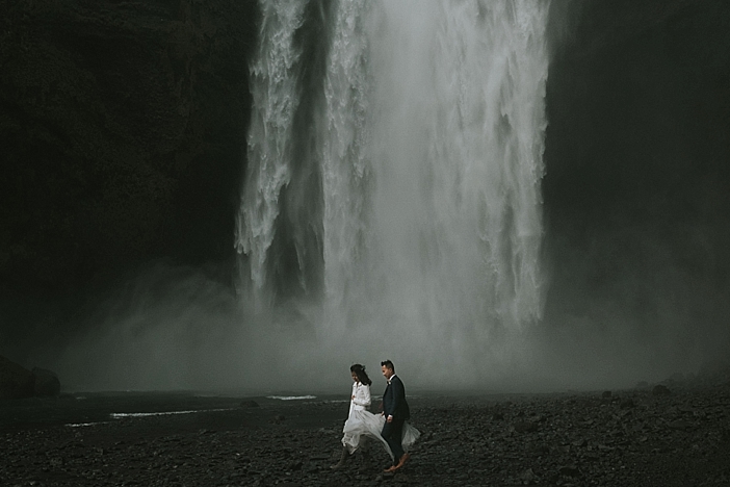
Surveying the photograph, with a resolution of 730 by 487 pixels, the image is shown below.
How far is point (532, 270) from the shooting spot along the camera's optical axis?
2481cm

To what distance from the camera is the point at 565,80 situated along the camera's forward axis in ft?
89.6

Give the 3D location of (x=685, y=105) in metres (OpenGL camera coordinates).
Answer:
(11.50, 4.94, -25.07)

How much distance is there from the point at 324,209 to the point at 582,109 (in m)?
10.9

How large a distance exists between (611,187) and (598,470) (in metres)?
21.0

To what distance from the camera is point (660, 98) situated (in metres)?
25.6

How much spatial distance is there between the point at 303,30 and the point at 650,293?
1775 cm

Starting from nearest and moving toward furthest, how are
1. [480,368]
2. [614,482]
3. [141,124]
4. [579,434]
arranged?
[614,482], [579,434], [480,368], [141,124]

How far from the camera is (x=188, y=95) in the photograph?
93.7 feet

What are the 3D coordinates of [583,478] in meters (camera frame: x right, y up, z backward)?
(2.36, -2.53, -7.68)

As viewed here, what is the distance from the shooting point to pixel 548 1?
26.8 m

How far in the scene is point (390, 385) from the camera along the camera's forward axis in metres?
8.14

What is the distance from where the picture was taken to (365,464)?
8.62 meters

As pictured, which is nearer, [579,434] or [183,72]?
[579,434]

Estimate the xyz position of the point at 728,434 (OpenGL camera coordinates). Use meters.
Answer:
(4.66, -2.45, -9.12)

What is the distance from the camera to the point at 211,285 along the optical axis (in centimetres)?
2996

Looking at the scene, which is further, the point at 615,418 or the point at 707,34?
the point at 707,34

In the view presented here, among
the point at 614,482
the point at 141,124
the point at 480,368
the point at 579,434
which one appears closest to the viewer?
the point at 614,482

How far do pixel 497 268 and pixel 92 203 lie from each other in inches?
622

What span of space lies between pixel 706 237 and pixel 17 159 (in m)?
25.3

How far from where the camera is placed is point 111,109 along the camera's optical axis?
2723 cm

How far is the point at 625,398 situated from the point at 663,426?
3.32m
